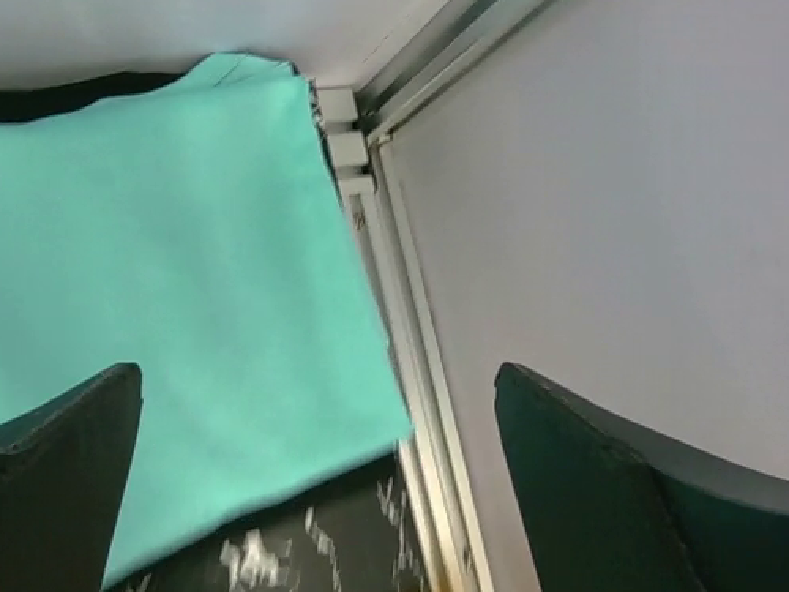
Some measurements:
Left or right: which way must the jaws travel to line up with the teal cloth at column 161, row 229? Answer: Left
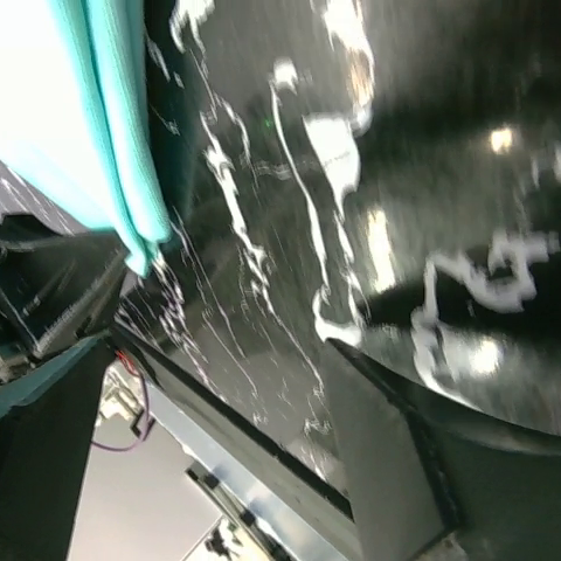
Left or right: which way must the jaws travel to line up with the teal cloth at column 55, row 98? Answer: Left
